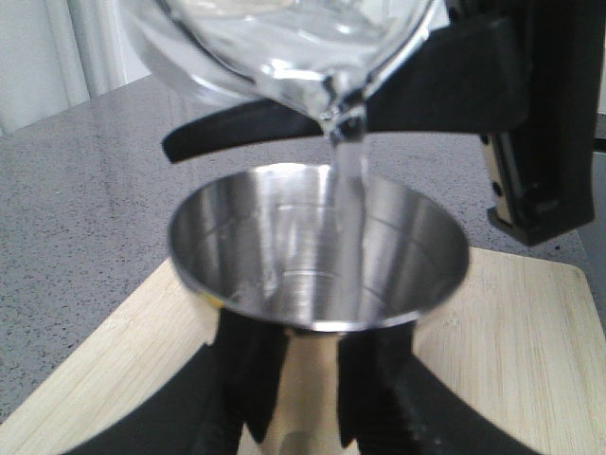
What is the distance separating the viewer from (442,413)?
0.069m

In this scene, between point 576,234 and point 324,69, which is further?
point 576,234

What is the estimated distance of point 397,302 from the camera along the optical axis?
0.120m

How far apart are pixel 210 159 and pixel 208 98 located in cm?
42.6

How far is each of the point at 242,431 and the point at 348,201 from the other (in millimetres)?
59

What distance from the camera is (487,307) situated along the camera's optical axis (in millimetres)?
293

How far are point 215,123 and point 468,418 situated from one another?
6.9 centimetres

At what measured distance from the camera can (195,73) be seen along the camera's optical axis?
0.102 m

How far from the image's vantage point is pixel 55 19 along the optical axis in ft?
2.032

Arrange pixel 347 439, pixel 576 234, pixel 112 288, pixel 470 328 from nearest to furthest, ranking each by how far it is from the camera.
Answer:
pixel 347 439 < pixel 470 328 < pixel 112 288 < pixel 576 234

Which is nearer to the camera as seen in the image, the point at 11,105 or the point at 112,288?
the point at 112,288

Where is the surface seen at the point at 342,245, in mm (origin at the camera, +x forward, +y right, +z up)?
(135, 11, -11)

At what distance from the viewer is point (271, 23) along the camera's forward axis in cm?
8.7

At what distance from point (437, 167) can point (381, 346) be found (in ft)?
1.567

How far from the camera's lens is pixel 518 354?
0.260 meters

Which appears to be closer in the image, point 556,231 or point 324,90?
point 324,90

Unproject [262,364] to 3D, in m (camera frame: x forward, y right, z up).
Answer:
(0.072, -0.006, -0.024)

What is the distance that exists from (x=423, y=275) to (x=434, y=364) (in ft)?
0.536

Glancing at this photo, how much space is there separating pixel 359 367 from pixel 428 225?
0.050m

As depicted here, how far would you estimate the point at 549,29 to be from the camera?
9.1cm

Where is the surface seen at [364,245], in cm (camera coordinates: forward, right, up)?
(13.4, 1.7, -1.1)

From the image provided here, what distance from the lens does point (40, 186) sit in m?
0.459

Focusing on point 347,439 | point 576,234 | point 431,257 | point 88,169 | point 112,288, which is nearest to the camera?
point 347,439
